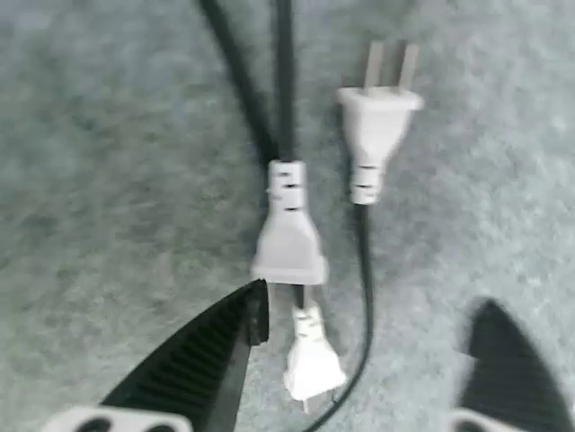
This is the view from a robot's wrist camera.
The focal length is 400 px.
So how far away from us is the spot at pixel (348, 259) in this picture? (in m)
0.180 meters.

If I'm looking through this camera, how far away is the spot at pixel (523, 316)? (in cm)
27.0 centimeters.

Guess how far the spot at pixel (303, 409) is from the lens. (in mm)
210 millimeters.

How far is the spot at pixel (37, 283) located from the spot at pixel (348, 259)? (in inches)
4.6 inches.

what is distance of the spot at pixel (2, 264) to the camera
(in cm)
11.9 centimeters.

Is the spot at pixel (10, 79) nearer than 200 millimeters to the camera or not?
Yes.

